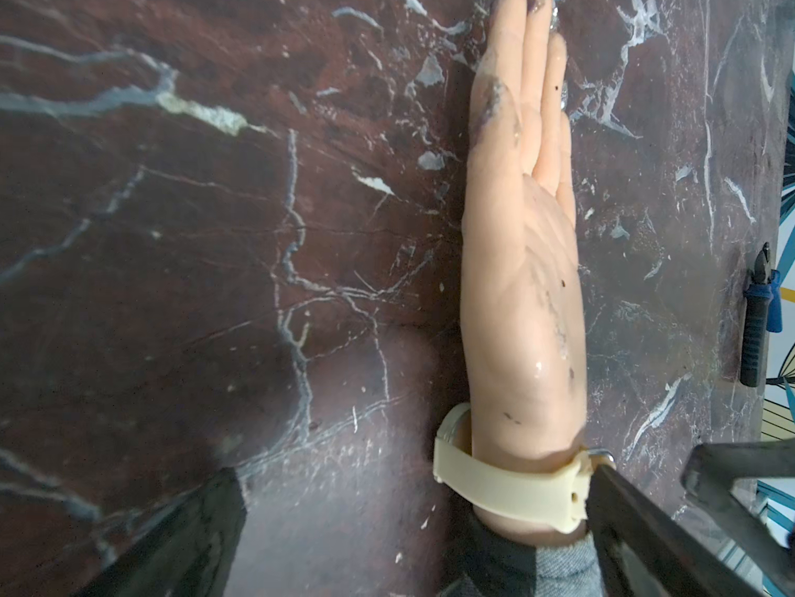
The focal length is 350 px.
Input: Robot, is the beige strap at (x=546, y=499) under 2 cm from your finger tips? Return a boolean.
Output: false
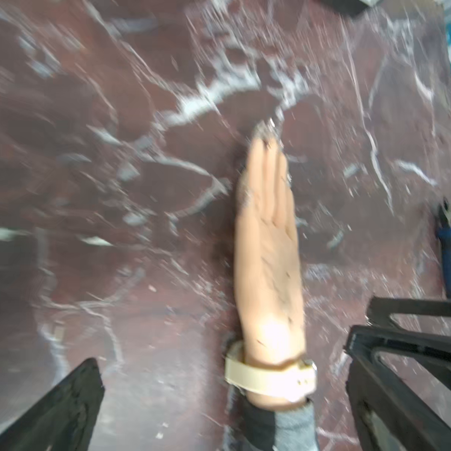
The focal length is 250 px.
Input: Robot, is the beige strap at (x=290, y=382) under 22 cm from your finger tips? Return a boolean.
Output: true
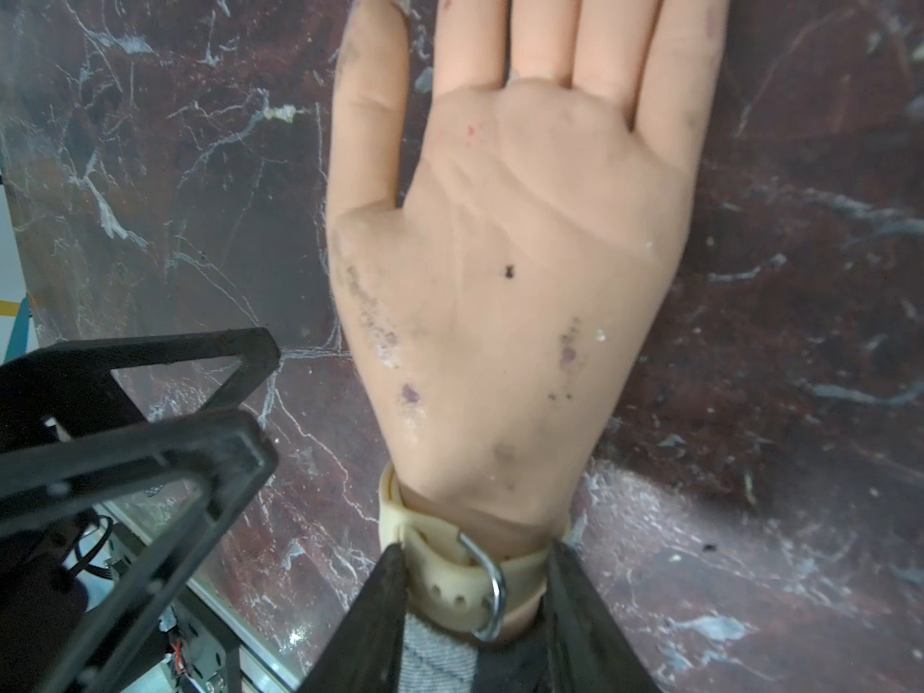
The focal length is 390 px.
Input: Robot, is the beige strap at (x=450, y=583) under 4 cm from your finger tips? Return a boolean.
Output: true
